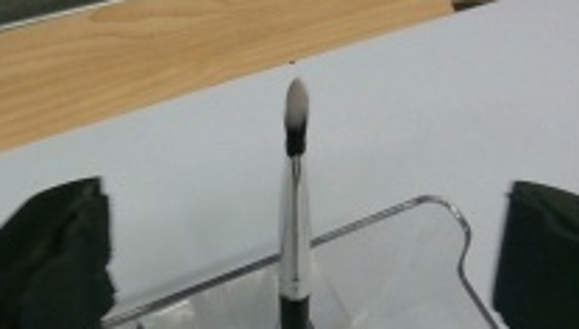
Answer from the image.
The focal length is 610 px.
the spot at pixel 73,327 to the thin brush at 296,285 dist	2.8 inches
camera-to-spot at pixel 510,104 distance	12.7 inches
depth reading for the spot at pixel 533,82	13.2 inches
measured depth of the thin brush at 296,285	5.7 inches
the spot at pixel 226,252 distance to camera	10.0 inches
closer: the spot at pixel 37,230 or the spot at pixel 79,4	the spot at pixel 37,230
depth at the spot at pixel 73,327	3.1 inches
